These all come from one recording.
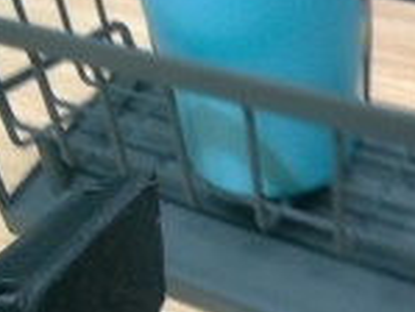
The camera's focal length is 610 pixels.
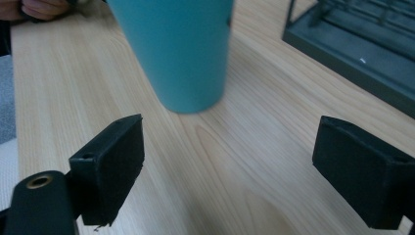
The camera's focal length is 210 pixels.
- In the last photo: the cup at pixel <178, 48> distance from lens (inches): 4.8
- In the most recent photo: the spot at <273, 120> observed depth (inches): 6.4
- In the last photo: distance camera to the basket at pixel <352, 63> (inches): 6.9
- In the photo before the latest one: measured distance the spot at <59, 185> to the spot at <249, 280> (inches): 3.8
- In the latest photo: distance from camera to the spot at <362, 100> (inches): 6.6
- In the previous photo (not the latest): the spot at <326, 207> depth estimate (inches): 8.8
